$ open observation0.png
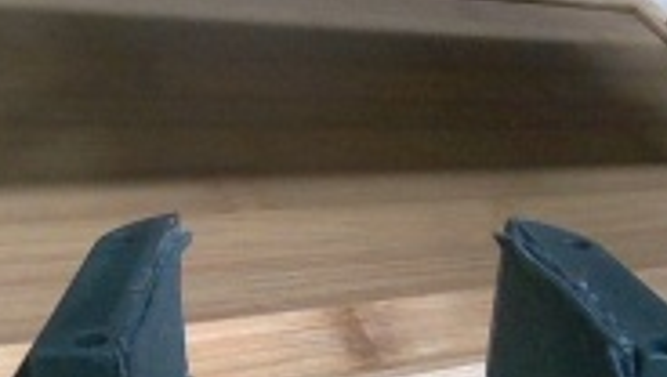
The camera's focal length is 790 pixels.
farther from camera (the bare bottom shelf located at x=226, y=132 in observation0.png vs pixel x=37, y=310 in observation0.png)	bare bottom shelf located at x=226, y=132 in observation0.png
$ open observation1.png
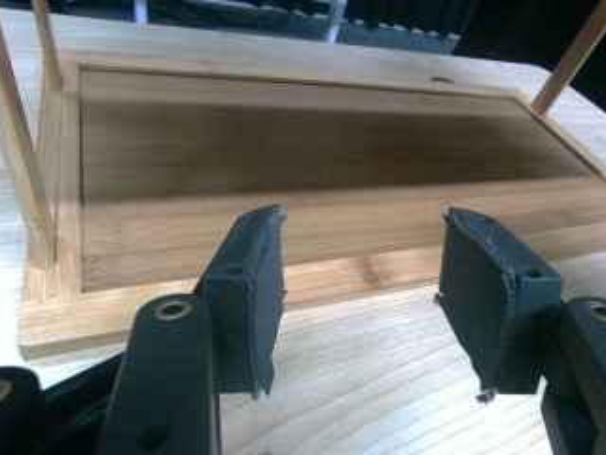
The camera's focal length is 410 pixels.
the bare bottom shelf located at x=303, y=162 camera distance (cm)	27.9
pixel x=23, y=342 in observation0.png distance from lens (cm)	18.3
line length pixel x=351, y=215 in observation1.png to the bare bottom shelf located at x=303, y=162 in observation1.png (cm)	5.4
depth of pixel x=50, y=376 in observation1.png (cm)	15.8
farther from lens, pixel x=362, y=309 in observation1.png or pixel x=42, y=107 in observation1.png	pixel x=42, y=107 in observation1.png
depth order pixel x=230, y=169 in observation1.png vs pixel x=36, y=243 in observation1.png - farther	pixel x=230, y=169 in observation1.png
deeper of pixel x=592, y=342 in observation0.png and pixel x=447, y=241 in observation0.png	pixel x=447, y=241 in observation0.png
